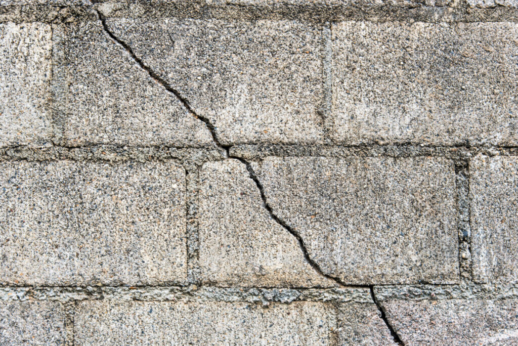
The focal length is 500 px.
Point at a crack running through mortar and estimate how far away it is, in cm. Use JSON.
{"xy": [250, 172], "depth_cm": 75.7}
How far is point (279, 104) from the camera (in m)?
0.762
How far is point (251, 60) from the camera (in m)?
0.764
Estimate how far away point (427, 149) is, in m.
0.766
